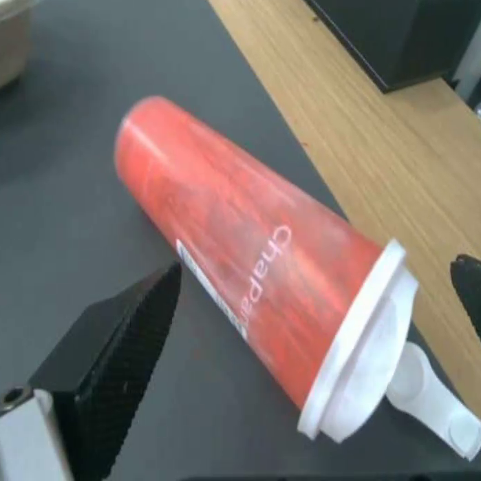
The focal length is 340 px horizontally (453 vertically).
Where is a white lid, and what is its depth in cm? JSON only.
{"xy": [357, 369], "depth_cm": 15.0}
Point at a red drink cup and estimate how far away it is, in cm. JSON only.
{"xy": [318, 299], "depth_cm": 15.4}
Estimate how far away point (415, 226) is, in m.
0.309
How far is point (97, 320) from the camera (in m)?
0.089
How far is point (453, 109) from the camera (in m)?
0.425
